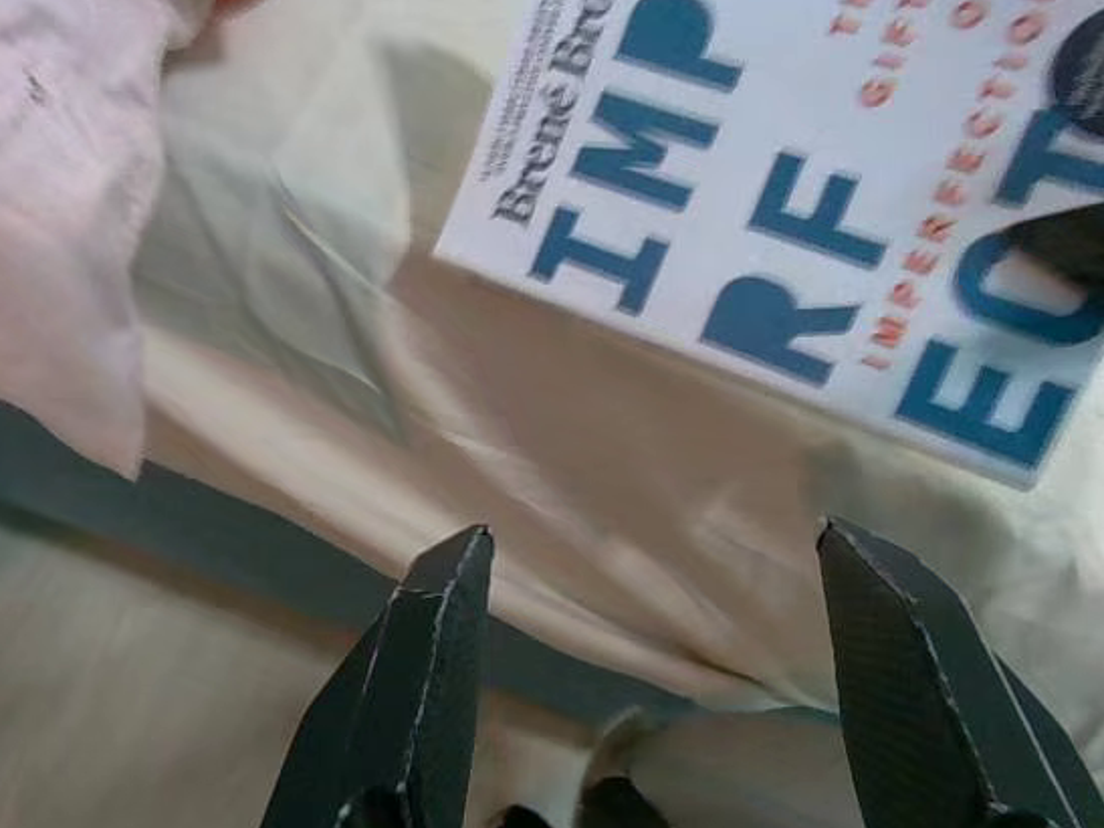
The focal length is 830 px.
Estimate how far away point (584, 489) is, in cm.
35.4
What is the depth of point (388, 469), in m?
0.36
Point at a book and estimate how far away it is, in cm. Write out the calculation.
Location: (765, 168)
Edges: (530, 2), (1058, 209)
Apparent span = sqrt((1058 - 530)**2 + (209 - 2)**2) = 567 px
Actual span ~ 17.2 cm
Depth = focal length * actual span / apparent span = 830 * 17.2 / 567 = 25.2 cm
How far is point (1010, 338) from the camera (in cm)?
23.3
